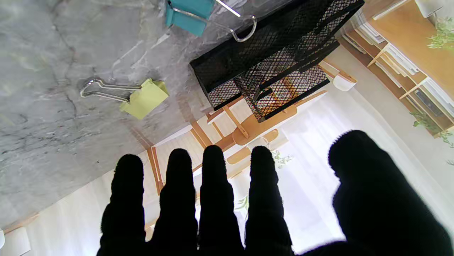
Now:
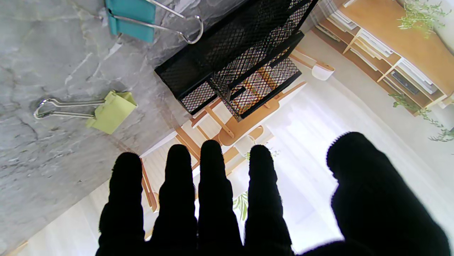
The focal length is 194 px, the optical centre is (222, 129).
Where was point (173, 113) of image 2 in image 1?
[193, 107]
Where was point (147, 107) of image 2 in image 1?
[173, 98]
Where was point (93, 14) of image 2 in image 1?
[154, 4]
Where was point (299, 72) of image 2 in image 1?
[327, 80]
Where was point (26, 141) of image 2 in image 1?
[66, 117]
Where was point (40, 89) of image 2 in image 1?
[91, 69]
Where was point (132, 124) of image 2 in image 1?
[156, 113]
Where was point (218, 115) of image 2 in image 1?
[234, 113]
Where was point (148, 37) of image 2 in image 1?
[198, 31]
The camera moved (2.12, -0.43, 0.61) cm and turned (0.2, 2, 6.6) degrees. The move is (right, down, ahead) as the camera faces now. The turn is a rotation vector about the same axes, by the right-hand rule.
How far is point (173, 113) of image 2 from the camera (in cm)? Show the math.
Same point in image 1: (193, 107)
Lens distortion: small
Without the rotation = (193, 107) rotated by (-0.2, -2, -6.6) degrees = (184, 111)
Disparity in x = 184 - 173 = 11 px
Pixels from centre = 184 - 222 = -38 px
Depth = (focal length * move right - pixels from centre * move ahead) / disparity = (194 * 2.12 - (-38) * 0.61) / 11 = (411.28 - (-23.18)) / 11 = 434.46 / 11 = 39.5 cm
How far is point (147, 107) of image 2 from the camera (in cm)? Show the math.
Same point in image 1: (173, 98)
Lens distortion: small
Without the rotation = (173, 98) rotated by (-0.2, -2, -6.6) degrees = (163, 105)
Disparity in x = 163 - 147 = 16 px
Pixels from centre = 163 - 222 = -59 px
Depth = (focal length * move right - pixels from centre * move ahead) / disparity = (194 * 2.12 - (-59) * 0.61) / 16 = (411.28 - (-35.99)) / 16 = 447.27 / 16 = 28.0 cm
